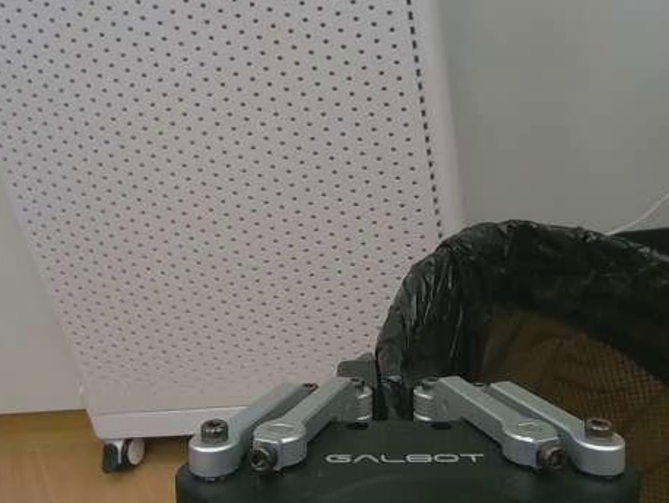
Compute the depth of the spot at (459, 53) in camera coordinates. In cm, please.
~104.7 centimetres.
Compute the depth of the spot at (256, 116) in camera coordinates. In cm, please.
~62.0 centimetres.
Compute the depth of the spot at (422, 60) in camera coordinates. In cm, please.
~57.1 centimetres.
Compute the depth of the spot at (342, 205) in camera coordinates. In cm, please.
~64.5 centimetres.
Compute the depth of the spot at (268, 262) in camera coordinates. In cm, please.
~69.0 centimetres.
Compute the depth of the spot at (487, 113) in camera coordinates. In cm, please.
~108.3 centimetres.
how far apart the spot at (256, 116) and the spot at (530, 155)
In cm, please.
~67.2 centimetres.
